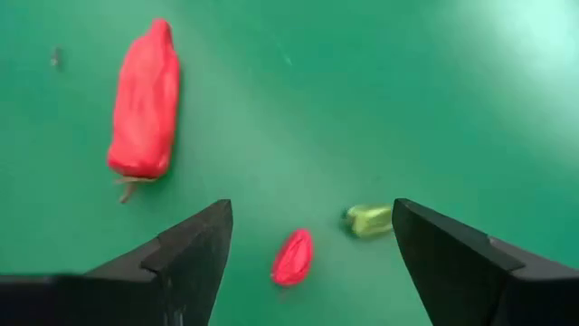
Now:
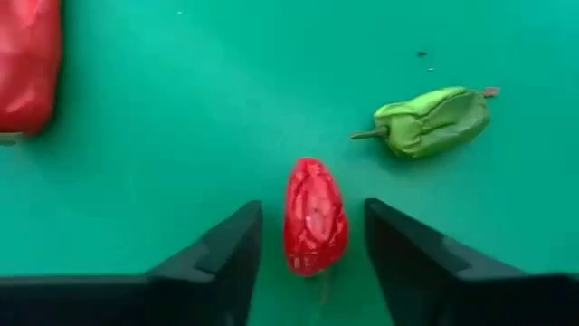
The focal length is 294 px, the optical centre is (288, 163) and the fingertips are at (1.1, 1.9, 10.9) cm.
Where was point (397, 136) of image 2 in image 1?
[356, 226]
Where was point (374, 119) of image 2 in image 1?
[346, 214]
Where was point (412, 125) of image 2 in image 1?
[365, 222]
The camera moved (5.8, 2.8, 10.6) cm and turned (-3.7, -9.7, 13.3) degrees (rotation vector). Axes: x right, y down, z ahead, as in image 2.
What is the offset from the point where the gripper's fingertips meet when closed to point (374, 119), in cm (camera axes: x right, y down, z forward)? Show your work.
Match in image 1: (346, 214)
Lens distortion: small
Corrected for the turn = (346, 214) rotated by (3.7, 9.7, -13.3) degrees = (408, 176)
Disparity in y = 176 - 119 = 57 px
Pixels from centre = 176 - 163 = 13 px
Depth = (focal length * move down - pixels from centre * move ahead) / disparity = (294 * 2.8 - 13 * 10.6) / 57 = (823.2 - 137.8) / 57 = 685.4 / 57 = 12.0 cm
Right of the camera = (x - centre x) * depth / focal length = (374 - 288) * 12.0 / 294 = 3.5 cm
Down from the camera = (y - centre y) * depth / focal length = (119 - 163) * 12.0 / 294 = -1.8 cm
Offset = (right, down, depth) - fingertips = (3.5, -1.8, 12.0) - (1.1, 1.9, 10.9) = (2.4, -3.7, 1.1) cm
Between the fingers? no
